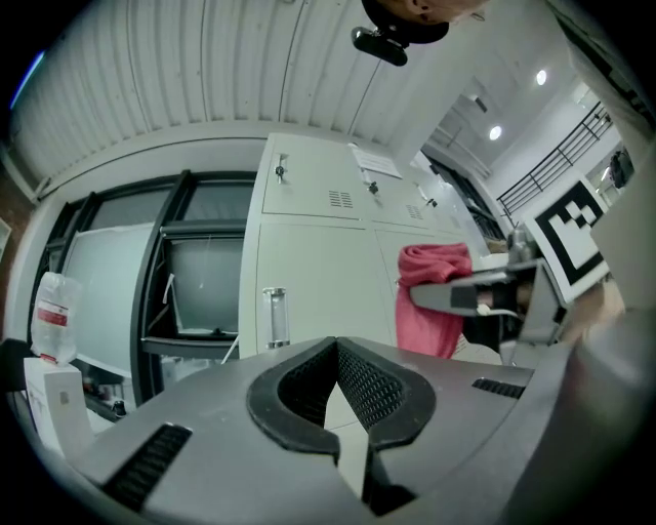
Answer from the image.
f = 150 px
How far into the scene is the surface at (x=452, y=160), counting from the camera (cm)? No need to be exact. 302 centimetres
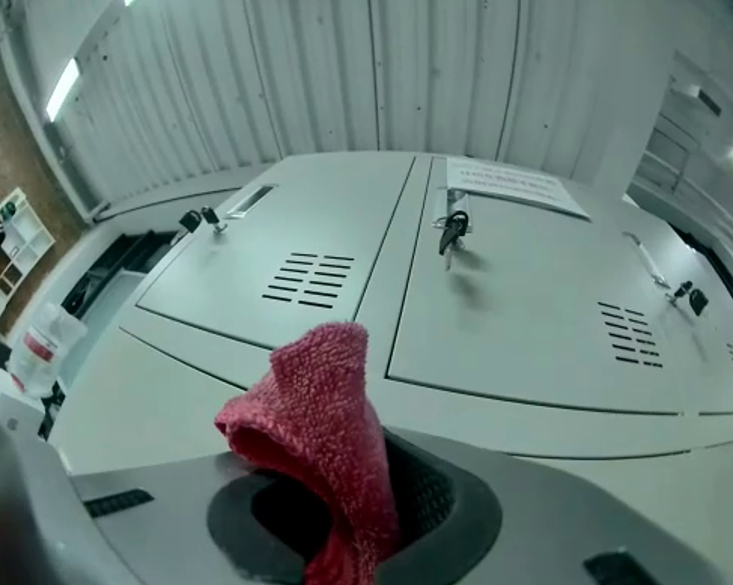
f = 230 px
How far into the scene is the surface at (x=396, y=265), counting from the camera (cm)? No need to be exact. 19 centimetres
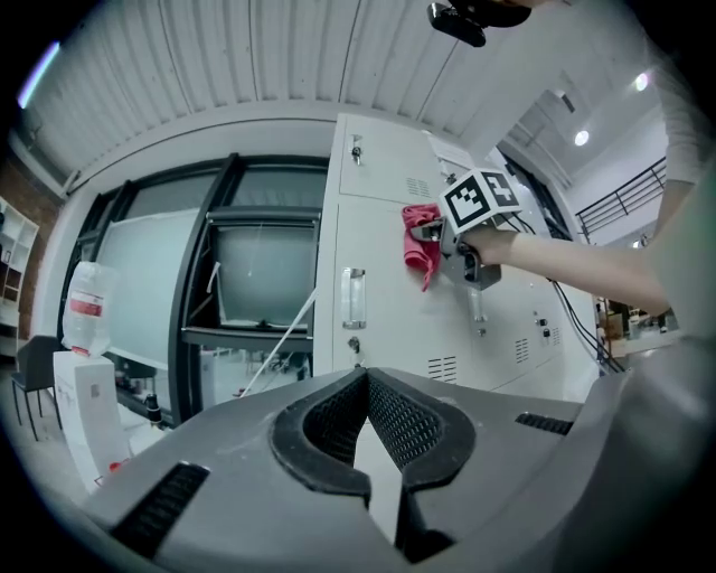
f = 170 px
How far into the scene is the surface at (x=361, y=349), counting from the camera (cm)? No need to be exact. 27 centimetres
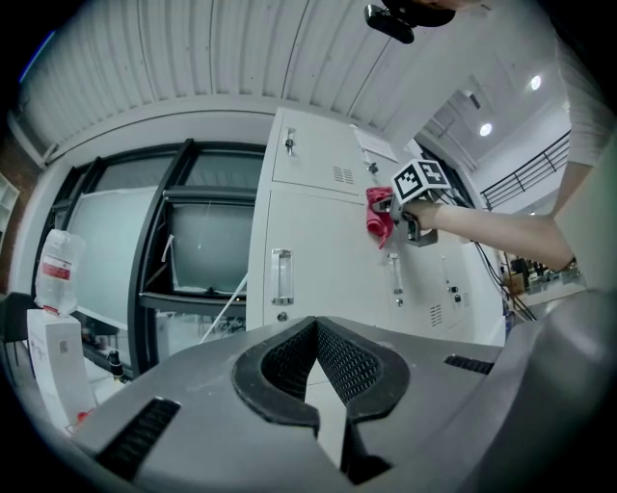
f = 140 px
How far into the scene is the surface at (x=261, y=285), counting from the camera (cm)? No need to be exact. 26 centimetres
